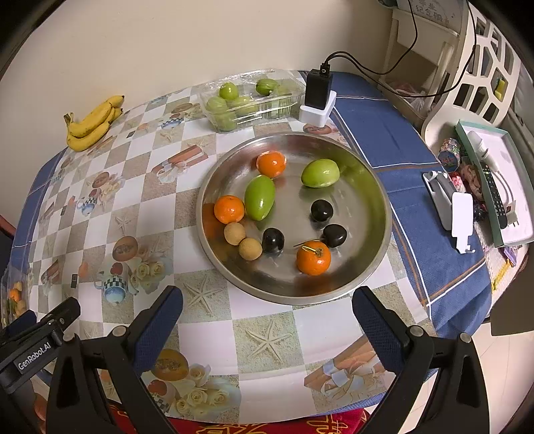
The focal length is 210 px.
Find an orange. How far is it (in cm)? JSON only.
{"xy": [229, 208], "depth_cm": 22.9}
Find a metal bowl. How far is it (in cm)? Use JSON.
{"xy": [358, 199], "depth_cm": 25.3}
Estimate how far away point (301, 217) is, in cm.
25.1
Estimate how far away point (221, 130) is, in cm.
33.4
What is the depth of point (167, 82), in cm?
40.4
